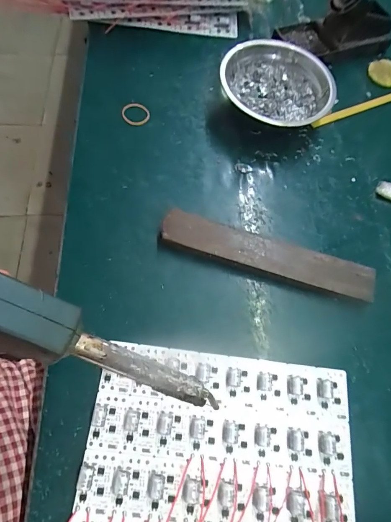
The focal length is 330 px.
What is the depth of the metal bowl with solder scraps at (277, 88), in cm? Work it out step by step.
Opposite edges: (221, 83), (336, 83)
True size ≈ 12.8 cm
Apparent size = 336 - 221 = 115 px
Distance = focal length * true size / apparent size = 330 * 12.8 / 115 = 36.7 cm
